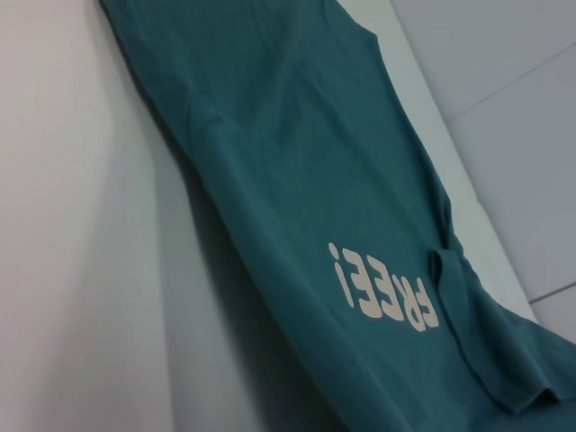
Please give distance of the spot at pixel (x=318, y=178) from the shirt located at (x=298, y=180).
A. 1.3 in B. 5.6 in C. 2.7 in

A

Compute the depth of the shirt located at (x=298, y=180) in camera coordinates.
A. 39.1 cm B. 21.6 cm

A

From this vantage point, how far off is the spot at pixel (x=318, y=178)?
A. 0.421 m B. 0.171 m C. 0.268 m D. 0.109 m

A

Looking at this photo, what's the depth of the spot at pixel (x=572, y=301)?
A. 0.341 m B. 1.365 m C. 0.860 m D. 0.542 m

C

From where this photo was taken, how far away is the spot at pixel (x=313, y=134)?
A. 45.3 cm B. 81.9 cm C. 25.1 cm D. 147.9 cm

A

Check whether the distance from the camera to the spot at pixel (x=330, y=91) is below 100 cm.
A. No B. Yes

B

